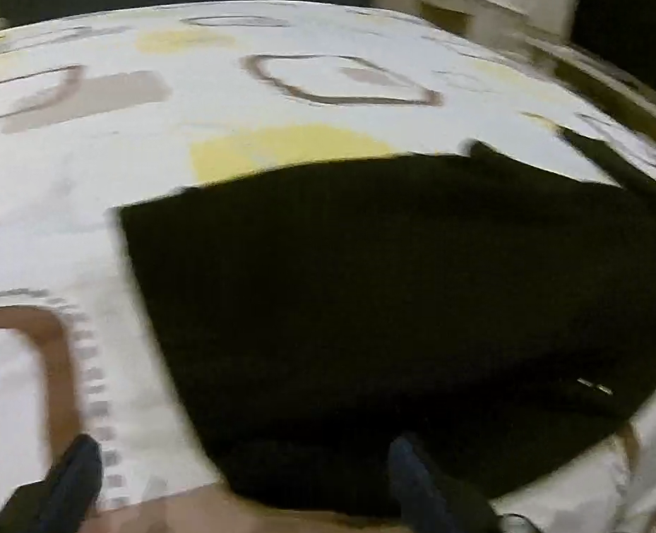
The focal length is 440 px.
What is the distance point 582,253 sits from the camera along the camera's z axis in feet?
0.988

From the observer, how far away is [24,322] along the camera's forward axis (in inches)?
6.98

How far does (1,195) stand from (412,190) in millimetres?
306

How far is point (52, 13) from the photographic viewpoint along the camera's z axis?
6.704 ft

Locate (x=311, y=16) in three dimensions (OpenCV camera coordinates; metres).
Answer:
(-0.015, -0.774, 1.184)

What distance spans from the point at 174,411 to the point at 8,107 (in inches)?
19.87

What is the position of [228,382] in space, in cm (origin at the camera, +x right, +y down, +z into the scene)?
(-3.8, 4.4, 16.0)

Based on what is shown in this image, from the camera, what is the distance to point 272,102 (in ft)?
1.508

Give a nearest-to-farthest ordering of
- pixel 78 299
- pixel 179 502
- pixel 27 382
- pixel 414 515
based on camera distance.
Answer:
pixel 414 515, pixel 179 502, pixel 27 382, pixel 78 299

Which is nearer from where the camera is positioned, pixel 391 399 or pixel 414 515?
pixel 414 515

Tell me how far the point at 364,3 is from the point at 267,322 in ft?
11.748

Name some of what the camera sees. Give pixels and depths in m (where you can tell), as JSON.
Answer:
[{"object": "pants", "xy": [420, 313], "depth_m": 0.209}, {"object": "dark screen", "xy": [639, 41]}]

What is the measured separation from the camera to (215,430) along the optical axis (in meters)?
0.147

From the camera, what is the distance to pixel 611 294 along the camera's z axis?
0.854 feet

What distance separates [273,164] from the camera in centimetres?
33.7

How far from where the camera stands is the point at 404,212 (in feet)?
0.896

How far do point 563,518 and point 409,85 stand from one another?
2.017ft

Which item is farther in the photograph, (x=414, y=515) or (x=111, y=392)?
(x=111, y=392)
